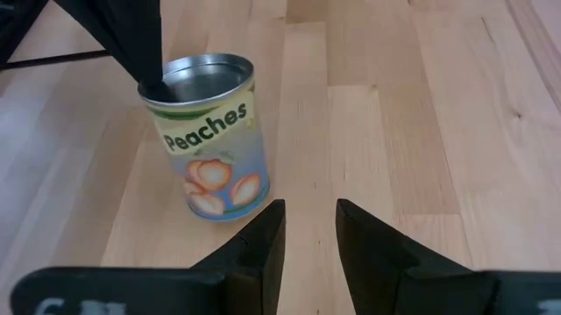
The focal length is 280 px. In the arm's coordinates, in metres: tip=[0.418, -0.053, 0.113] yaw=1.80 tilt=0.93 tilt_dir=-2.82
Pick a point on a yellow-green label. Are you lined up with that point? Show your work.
Yellow-green label: at (189, 129)
Going straight down, the gripper lands at: (316, 271)
Offset right in the picture ≈ -0.064 m
Offset up in the picture ≈ 0.055 m
Picture right, in the arm's axes = (cos(yaw), sin(yaw)) = (cos(1.80), sin(1.80)) = (-0.227, 0.974)
Picture up, in the arm's axes = (-sin(yaw), cos(yaw)) = (-0.974, -0.227)
Move = offset right × picture right + offset up × picture up = -0.064 × (-0.227, 0.974) + 0.055 × (-0.974, -0.227) = (-0.039, -0.075) m
New position = tip + move = (0.418, -0.053) + (-0.039, -0.075) = (0.379, -0.128) m
Distance to move = √((-0.039)² + (-0.075)²) = 0.085 m
Lined up (within 0.02 m)? 0.085 ≥ 0.02, so no
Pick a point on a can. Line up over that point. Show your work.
Can: at (202, 101)
Going straight down, the gripper lands at: (316, 271)
Offset right in the picture ≈ -0.052 m
Offset up in the picture ≈ 0.062 m
Picture right, in the arm's axes = (cos(yaw), sin(yaw)) = (cos(1.80), sin(1.80)) = (-0.227, 0.974)
Picture up, in the arm's axes = (-sin(yaw), cos(yaw)) = (-0.974, -0.227)
Move = offset right × picture right + offset up × picture up = -0.052 × (-0.227, 0.974) + 0.062 × (-0.974, -0.227) = (-0.049, -0.065) m
New position = tip + move = (0.418, -0.053) + (-0.049, -0.065) = (0.369, -0.118) m
Distance to move = √((-0.049)² + (-0.065)²) = 0.081 m
Already lined up (within 0.02 m)? 0.081 ≥ 0.02, so no
